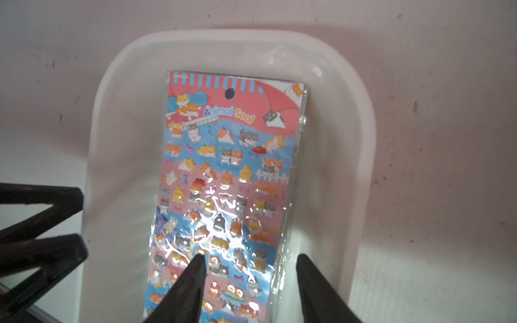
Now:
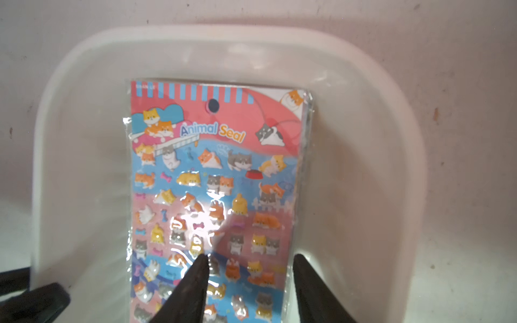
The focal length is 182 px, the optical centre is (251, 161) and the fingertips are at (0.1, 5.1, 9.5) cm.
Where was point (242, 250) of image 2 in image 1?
[245, 211]
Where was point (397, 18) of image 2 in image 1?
[383, 26]
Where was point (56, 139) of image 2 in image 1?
[110, 115]
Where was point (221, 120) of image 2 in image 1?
[236, 105]
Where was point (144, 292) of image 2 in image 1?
[163, 242]
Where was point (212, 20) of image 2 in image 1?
[228, 27]
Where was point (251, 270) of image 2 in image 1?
[251, 228]
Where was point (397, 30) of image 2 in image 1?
[382, 36]
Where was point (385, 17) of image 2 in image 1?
[372, 25]
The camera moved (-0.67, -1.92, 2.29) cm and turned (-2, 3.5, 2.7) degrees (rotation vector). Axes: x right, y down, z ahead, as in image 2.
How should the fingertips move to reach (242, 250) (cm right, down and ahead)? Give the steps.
Match in image 1: (245, 211)
Lens distortion: small
Corrected for the turn = (245, 211) rotated by (2, -3.5, -2.7) degrees = (236, 205)
Shift in y = 205 - 250 = -45 px
Pixels from centre = 205 - 161 = 44 px
Depth = (focal length * move down - pixels from centre * move ahead) / shift = (182 * (-1.92) - 44 * 2.29) / (-45) = (-349.44 - 100.76) / (-45) = -450.2 / (-45) = 10.0 cm
Right of the camera ≈ -0.5 cm
Down from the camera ≈ 4.6 cm
From the fingertips = (right, down, depth) - fingertips = (-0.5, 4.6, 10.0) - (0.1, 5.1, 9.5) = (-0.6, -0.5, 0.5) cm
Between the fingers? maybe
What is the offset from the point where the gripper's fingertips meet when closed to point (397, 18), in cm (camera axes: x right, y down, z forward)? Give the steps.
Match in image 1: (383, 26)
Lens distortion: small
Corrected for the turn = (383, 26) rotated by (2, -3.5, -2.7) degrees = (364, 16)
Shift in x = 364 - 397 = -33 px
Pixels from centre = 364 - 251 = 113 px
Depth = (focal length * move right - pixels from centre * move ahead) / shift = (182 * (-0.67) - 113 * 2.29) / (-33) = (-121.94 - 258.77) / (-33) = -380.71 / (-33) = 11.5 cm
Right of the camera ≈ 9.3 cm
Down from the camera ≈ -8.5 cm
From the fingertips = (right, down, depth) - fingertips = (9.3, -8.5, 11.5) - (0.1, 5.1, 9.5) = (9.2, -13.6, 2.0) cm
Between the fingers? no
